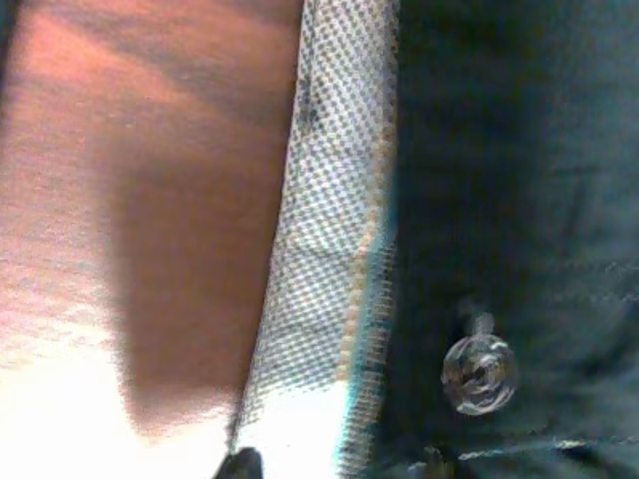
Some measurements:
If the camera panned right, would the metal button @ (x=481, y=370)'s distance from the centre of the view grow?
no
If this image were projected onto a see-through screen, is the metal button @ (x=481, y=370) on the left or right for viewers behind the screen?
left
